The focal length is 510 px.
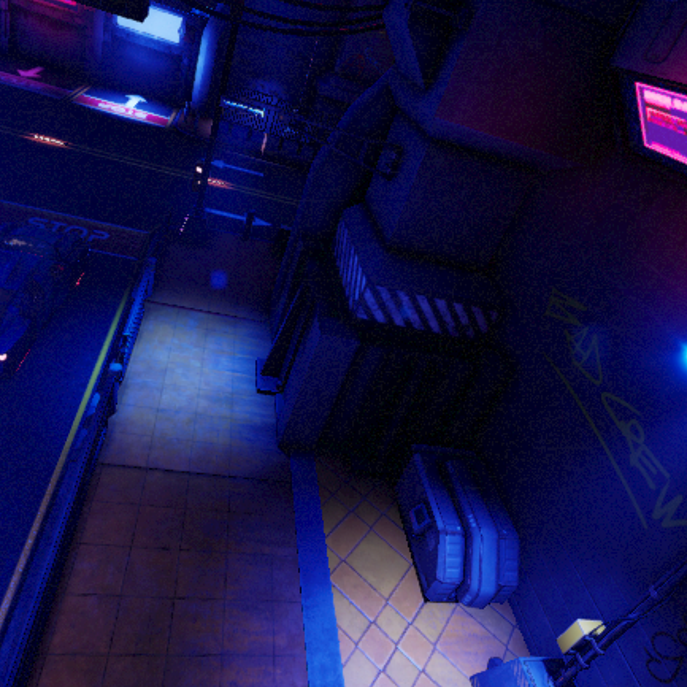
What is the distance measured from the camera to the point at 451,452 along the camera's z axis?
9.73 meters

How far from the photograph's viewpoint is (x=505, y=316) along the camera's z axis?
10.3 meters

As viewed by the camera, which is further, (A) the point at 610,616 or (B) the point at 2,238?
(B) the point at 2,238

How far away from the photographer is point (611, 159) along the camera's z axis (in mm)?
8183

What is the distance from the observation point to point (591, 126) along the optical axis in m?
7.58

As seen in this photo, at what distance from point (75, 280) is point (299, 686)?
902 centimetres

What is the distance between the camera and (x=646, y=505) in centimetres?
691

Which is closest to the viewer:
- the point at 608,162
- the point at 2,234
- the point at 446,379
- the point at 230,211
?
the point at 608,162

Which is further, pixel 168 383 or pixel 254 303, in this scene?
pixel 254 303

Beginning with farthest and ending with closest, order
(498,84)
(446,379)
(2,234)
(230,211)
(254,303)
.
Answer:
(230,211), (254,303), (2,234), (446,379), (498,84)

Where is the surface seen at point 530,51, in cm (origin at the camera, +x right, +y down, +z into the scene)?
(258, -406, 678)

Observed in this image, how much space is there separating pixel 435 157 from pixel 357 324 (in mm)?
3138

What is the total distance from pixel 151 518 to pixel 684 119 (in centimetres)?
926

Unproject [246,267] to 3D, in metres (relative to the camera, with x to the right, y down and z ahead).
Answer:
(-2.99, -2.38, 15.26)

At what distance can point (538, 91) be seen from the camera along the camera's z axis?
7.13 metres

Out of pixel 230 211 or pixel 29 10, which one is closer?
pixel 230 211

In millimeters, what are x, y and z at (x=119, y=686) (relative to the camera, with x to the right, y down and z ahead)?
(-2668, 4018, 6316)

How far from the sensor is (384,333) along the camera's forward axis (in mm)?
9281

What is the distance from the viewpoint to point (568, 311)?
865 centimetres

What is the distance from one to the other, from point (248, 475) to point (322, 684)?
3.37m

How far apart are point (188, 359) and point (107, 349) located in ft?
5.63

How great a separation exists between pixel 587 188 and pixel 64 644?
10.1 meters

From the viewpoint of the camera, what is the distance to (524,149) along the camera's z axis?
7.72 meters
